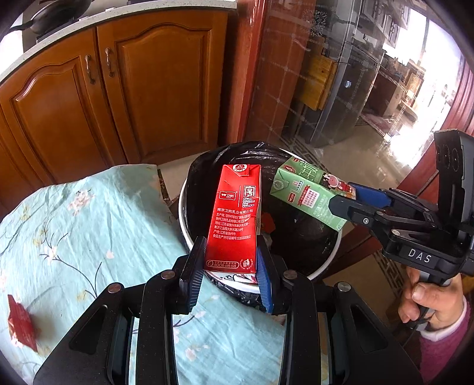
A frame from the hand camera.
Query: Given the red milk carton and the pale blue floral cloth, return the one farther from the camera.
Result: The pale blue floral cloth.
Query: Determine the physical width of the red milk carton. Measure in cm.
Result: Approx. 2.9 centimeters.
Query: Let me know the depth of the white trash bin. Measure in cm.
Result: Approx. 16.7 centimeters.
